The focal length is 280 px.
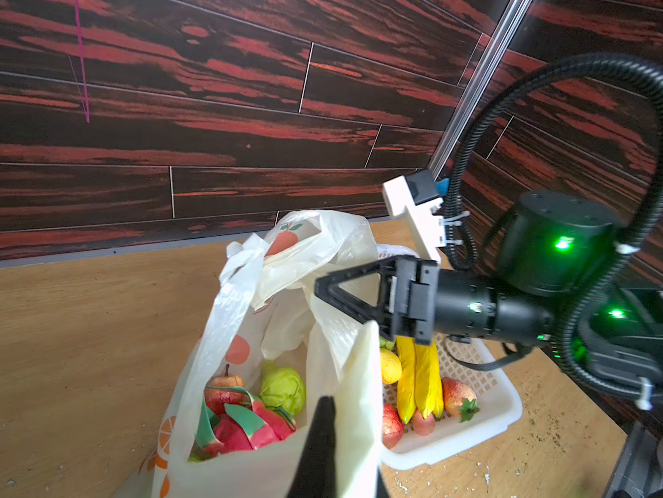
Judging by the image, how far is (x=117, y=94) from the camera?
1.323 ft

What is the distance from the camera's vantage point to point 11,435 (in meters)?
0.311

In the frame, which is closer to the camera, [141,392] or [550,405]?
[141,392]

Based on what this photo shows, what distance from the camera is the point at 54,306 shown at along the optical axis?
0.421 meters

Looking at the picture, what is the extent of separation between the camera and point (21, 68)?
1.137 feet

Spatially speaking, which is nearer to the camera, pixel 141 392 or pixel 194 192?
pixel 141 392

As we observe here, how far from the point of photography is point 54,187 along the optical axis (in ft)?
1.433

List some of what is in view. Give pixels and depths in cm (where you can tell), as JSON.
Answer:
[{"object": "lemon", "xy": [389, 366], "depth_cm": 45.0}, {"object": "pink dragon fruit", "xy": [257, 431], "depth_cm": 29.4}, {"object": "reddish apple", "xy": [226, 380]}, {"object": "strawberry", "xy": [456, 394], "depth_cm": 44.0}, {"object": "green fruit", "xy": [282, 387], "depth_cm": 37.1}]

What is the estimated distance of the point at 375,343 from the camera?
3.76 inches

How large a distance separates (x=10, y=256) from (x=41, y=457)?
1.100ft

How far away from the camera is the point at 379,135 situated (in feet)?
2.295

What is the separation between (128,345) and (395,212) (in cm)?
42.0

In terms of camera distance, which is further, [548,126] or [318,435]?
[548,126]

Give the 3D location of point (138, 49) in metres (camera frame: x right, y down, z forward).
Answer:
(-0.261, -0.252, 0.384)

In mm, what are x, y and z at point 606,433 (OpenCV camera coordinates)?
(546, 343, 539)

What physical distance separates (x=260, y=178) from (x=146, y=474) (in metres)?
0.482

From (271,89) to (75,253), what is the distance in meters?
0.448

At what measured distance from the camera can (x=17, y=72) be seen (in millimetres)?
346
